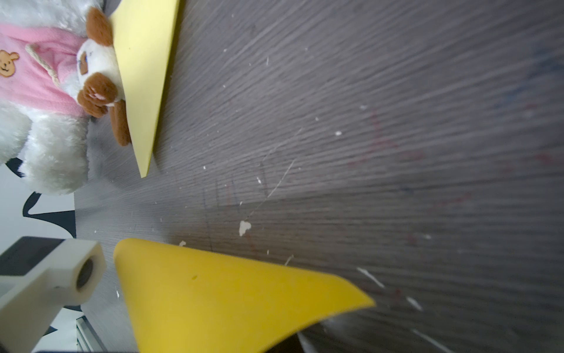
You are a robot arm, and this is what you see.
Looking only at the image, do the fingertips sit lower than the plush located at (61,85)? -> yes
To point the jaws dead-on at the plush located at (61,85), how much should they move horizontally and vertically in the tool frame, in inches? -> left 11.2, up 2.9
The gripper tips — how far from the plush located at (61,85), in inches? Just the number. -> 14.6
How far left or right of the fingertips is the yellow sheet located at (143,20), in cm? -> left 10.5
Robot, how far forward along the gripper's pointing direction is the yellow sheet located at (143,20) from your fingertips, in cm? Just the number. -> 13.1
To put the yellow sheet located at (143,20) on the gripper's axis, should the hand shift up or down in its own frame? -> up
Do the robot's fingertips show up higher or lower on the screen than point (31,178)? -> lower
